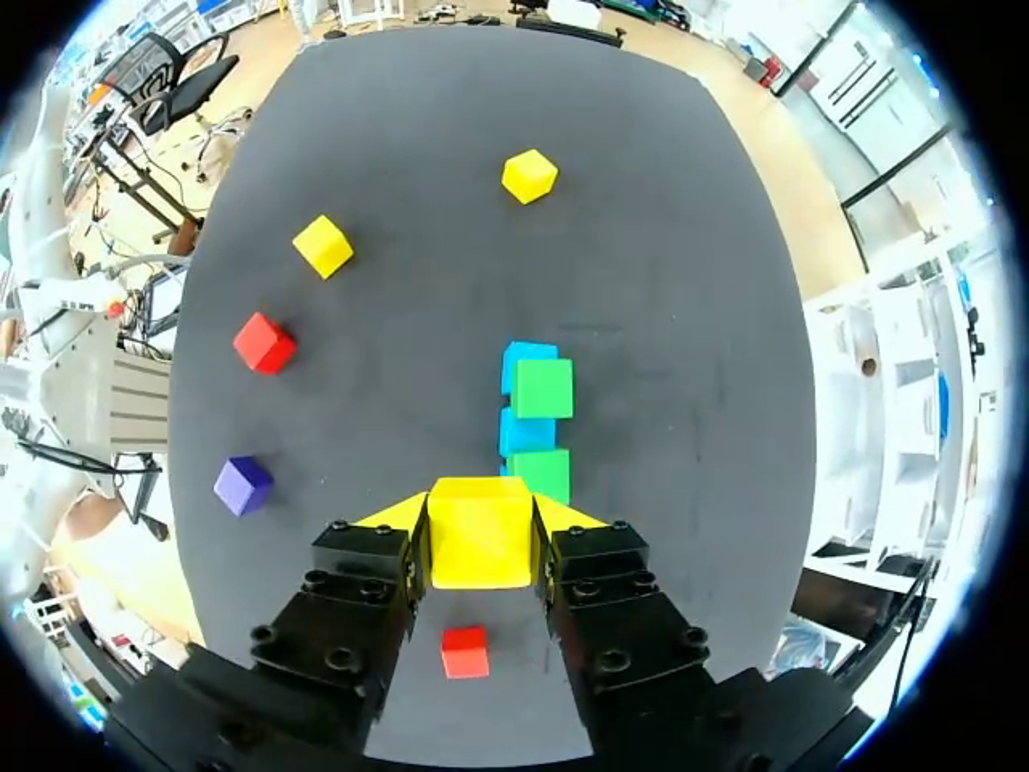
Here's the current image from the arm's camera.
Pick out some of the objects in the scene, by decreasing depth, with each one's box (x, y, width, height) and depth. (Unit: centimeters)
- blue cube: [502, 341, 56, 55], 20.4 cm
- blue cube: [498, 407, 58, 51], 19.8 cm
- red cube: [233, 312, 63, 63], 19.0 cm
- purple cube: [214, 457, 59, 59], 17.4 cm
- green cube: [511, 359, 63, 59], 17.4 cm
- red cube: [441, 626, 48, 53], 17.2 cm
- green cube: [506, 449, 65, 56], 16.8 cm

